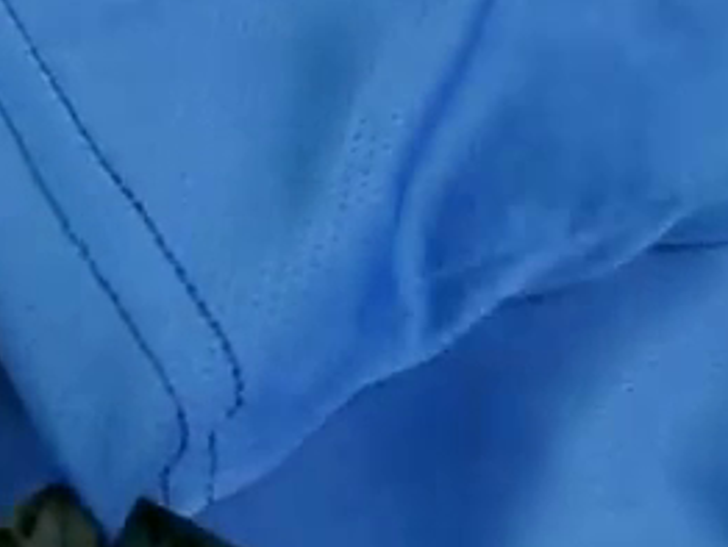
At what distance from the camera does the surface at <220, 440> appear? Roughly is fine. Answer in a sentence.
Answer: The photo places the surface at <220, 440> at a depth of 0.15 m.
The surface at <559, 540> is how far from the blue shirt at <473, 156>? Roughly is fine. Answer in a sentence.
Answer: A string stretched from the blue shirt at <473, 156> to the surface at <559, 540> would measure 0.05 m.
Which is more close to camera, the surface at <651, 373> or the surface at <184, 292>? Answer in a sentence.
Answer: Between the surface at <651, 373> and the surface at <184, 292>, the one that comes first in depth is the surface at <184, 292>.
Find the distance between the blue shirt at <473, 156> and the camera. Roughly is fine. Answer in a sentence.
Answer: The blue shirt at <473, 156> has a depth from the camera of 0.16 m.
